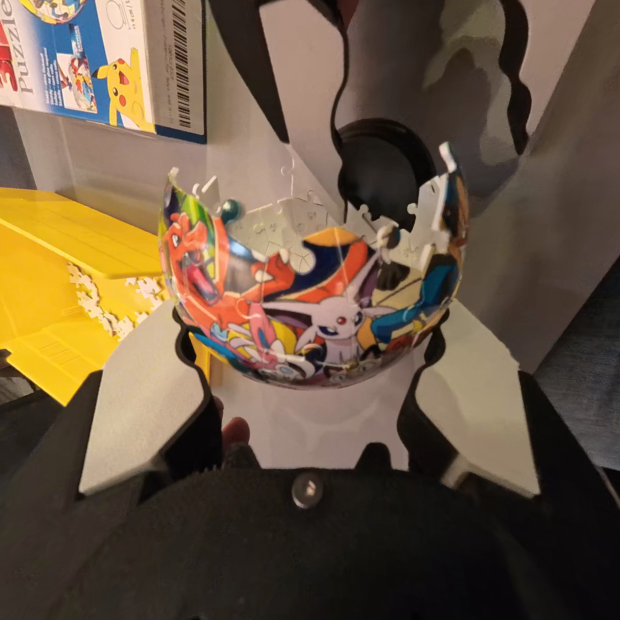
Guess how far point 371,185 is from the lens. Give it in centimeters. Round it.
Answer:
16cm.
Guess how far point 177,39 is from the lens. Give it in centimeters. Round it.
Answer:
17cm.
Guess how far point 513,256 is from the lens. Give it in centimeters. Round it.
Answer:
16cm.
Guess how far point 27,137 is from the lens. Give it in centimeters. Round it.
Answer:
31cm.
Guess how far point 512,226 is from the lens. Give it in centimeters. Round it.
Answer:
15cm.
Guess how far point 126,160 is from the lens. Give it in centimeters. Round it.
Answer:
26cm.
